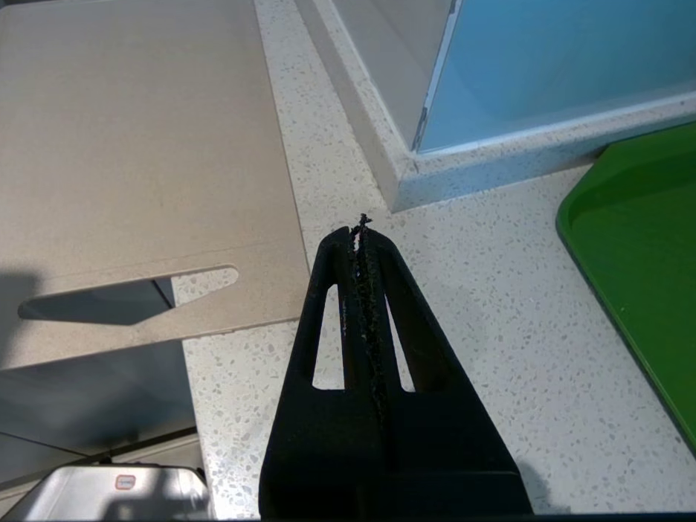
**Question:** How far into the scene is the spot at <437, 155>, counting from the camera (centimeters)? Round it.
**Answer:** 35

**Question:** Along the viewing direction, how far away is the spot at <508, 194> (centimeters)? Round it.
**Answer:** 39

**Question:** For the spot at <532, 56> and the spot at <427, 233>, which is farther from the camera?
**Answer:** spot at <427, 233>

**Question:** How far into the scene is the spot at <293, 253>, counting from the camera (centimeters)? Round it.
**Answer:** 35

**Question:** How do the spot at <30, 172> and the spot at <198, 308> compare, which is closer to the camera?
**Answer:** spot at <198, 308>

